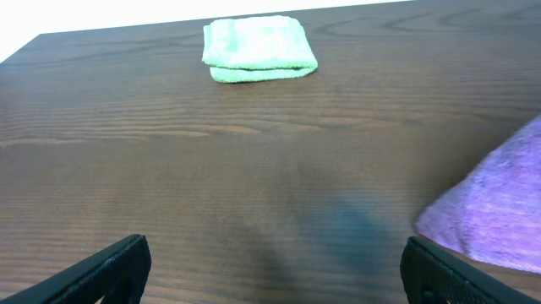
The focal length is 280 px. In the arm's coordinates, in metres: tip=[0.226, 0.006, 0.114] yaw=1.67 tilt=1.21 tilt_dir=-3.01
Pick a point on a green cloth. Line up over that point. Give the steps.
Green cloth: at (256, 51)
Going straight down, the gripper lands: below the picture
Offset right in the picture ≈ -0.031 m
Offset up in the picture ≈ 0.318 m
Picture right, in the arm's axes = (cos(yaw), sin(yaw)) = (cos(1.67), sin(1.67)) = (-0.099, 0.995)
Picture up, in the arm's axes = (-sin(yaw), cos(yaw)) = (-0.995, -0.099)
Move = offset right · picture right + offset up · picture up = -0.031 · (-0.099, 0.995) + 0.318 · (-0.995, -0.099) = (-0.313, -0.062) m
New position = tip + move = (0.226, 0.006) + (-0.313, -0.062) = (-0.087, -0.056) m
Length of the move = √((-0.313)² + (-0.062)²) = 0.319 m
Lined up before the move (within 0.02 m)? 0.319 ≥ 0.02, so no
